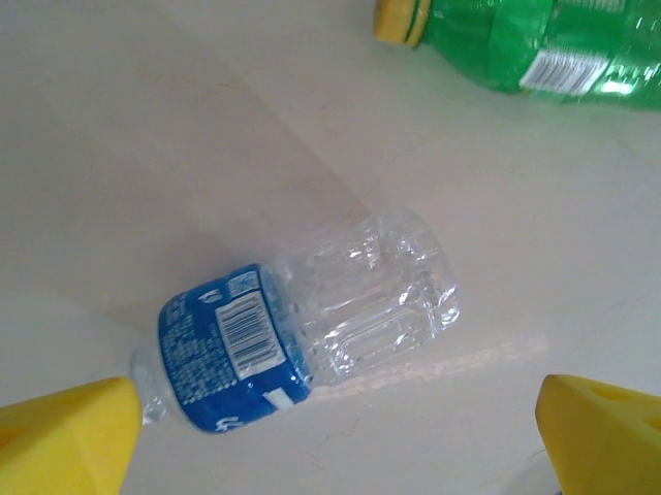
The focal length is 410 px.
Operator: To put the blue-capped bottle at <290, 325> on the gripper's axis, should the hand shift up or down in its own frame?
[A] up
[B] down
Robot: B
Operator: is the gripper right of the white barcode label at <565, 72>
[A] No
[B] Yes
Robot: A
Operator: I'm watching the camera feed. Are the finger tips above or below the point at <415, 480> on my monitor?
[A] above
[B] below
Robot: A
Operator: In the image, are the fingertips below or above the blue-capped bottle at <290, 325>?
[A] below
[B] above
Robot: A
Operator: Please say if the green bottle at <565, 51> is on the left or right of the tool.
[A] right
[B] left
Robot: A
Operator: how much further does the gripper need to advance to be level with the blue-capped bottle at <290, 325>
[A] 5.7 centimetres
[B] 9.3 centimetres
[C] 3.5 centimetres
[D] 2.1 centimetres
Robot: A
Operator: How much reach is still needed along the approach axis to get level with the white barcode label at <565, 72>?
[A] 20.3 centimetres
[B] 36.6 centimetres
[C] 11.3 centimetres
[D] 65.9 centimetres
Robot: C
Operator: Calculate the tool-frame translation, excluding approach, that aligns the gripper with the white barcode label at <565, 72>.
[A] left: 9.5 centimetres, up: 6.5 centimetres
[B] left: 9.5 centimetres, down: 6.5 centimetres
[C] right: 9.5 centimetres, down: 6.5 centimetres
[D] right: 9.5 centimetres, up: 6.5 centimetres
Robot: D
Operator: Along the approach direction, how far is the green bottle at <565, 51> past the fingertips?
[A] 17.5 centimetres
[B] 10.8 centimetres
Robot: B
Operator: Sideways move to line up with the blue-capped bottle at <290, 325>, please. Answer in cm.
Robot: Left: 1.7 centimetres
